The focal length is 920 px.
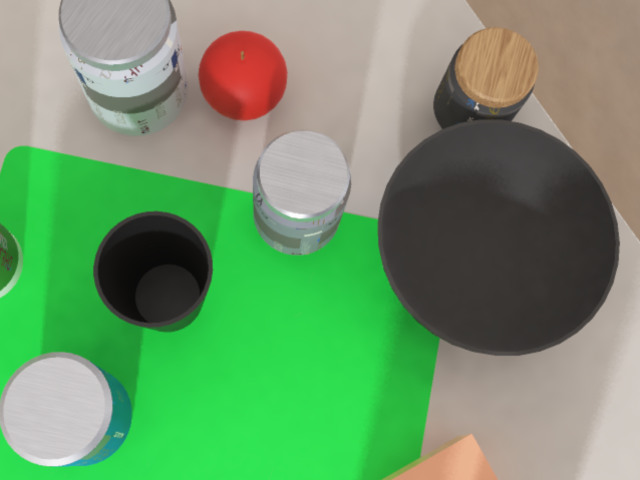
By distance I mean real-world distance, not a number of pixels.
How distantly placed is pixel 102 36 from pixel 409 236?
28.5cm

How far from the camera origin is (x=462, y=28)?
80.8 cm

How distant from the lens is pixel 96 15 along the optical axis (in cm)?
63.6

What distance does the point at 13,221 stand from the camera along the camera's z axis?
0.74 metres

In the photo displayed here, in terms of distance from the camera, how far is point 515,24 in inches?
46.31

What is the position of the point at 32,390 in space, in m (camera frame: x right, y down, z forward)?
(-0.189, 0.099, 0.603)

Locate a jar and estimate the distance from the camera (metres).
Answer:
(124,48), 0.632 metres

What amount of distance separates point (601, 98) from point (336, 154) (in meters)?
0.55

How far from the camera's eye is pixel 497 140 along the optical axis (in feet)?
2.40

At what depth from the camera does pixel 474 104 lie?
27.91 inches

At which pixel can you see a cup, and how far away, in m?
(153,271), 0.735 m

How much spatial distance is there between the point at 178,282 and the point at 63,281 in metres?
0.09

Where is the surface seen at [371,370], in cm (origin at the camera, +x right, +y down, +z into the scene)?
(4.1, 10.3, 73.2)

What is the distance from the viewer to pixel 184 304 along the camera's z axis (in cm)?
73.0

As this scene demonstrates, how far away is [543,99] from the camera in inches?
47.92

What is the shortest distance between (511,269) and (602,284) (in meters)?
0.08
